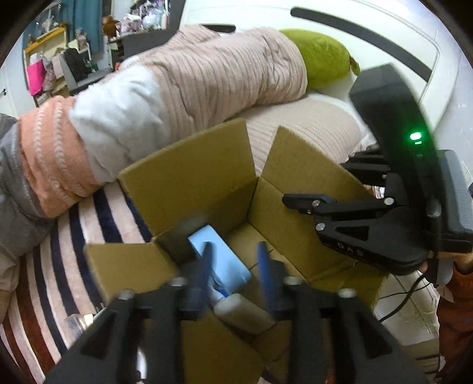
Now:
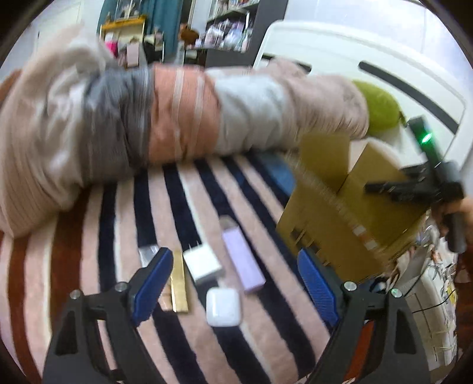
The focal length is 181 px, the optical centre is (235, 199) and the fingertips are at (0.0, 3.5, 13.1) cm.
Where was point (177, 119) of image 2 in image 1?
[48, 173]
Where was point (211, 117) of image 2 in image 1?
[76, 154]
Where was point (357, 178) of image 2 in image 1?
[273, 184]
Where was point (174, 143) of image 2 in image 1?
[58, 195]
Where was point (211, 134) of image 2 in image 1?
[84, 171]
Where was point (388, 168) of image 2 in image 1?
[320, 164]
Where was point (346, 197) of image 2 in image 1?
[261, 213]
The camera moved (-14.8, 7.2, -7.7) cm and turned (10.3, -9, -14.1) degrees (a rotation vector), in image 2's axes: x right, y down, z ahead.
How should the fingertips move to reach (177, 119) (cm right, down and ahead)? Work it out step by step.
Match in image 1: (48, 173)
Lens distortion: too large to triangulate
Depth ≈ 29.9 cm
Right of the camera ≈ -10.7 cm
Down from the camera ≈ -14.7 cm
Offset = (right, down, depth) - fingertips = (-10.7, -14.7, 29.9) - (0.0, 3.5, 13.1) = (-10.7, -18.2, 16.8) cm
If I closed now, would that point be between the fingertips? no
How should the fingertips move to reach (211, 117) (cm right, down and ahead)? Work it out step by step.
Match in image 1: (76, 154)
Lens distortion: too large to triangulate
Depth ≈ 31.5 cm
Right of the camera ≈ -4.4 cm
Down from the camera ≈ -15.6 cm
Offset = (right, down, depth) - fingertips = (-4.4, -15.6, 31.5) - (0.0, 3.5, 13.1) = (-4.4, -19.1, 18.4) cm
If I closed now, would that point be between the fingertips? no
